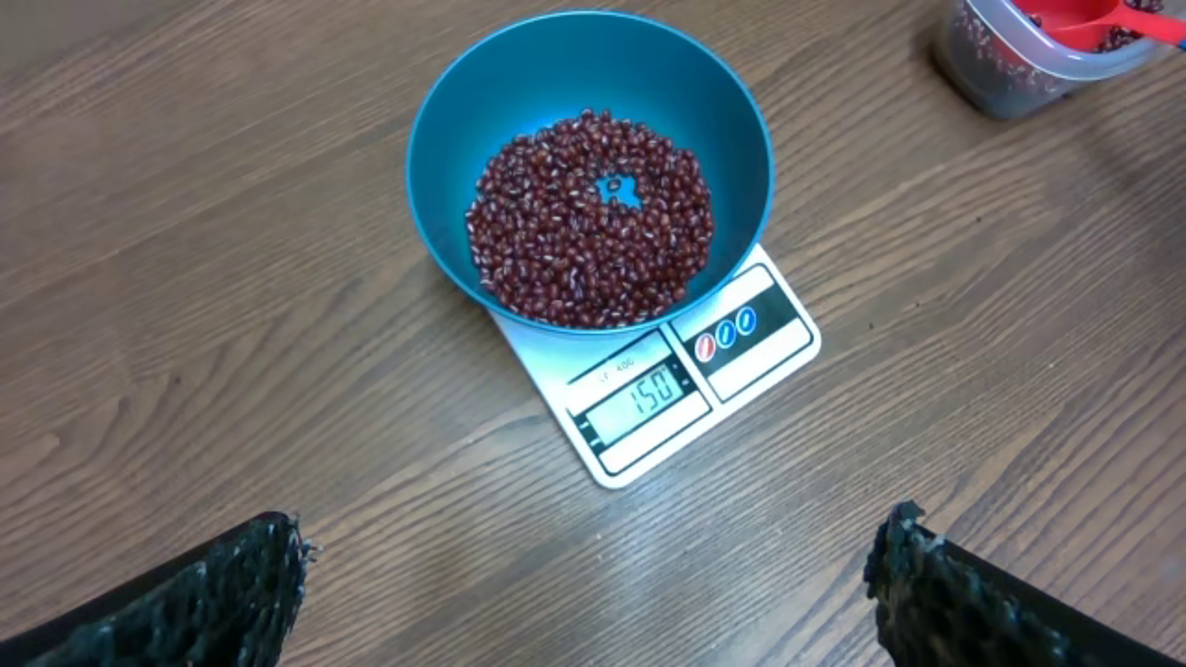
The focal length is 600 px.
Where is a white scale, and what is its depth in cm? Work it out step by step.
Position in the image: (640, 390)
Opposite edges: (551, 406), (774, 267)
Span in the image = sqrt((774 - 551)^2 + (406 - 267)^2) = 263 px
Physical span ≈ 15.1 cm
Depth = focal length * physical span / span in the image = 600 * 15.1 / 263 = 34.4 cm
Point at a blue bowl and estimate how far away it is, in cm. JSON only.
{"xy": [575, 62], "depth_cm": 32.0}
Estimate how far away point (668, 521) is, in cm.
32.8
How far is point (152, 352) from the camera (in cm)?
35.1
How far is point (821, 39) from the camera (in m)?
0.423
